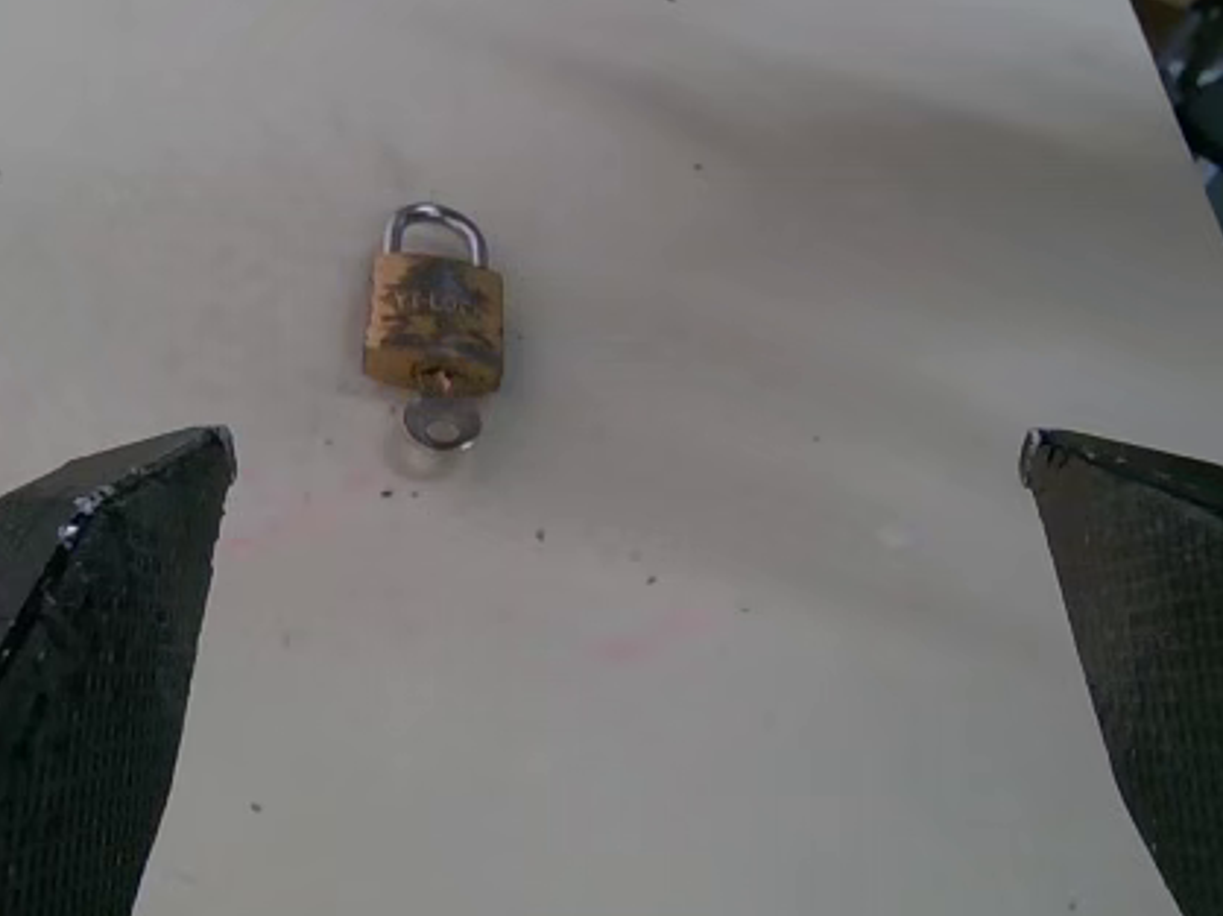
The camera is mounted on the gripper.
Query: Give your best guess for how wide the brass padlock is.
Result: ~2.3 cm
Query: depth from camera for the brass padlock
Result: ~19.7 cm
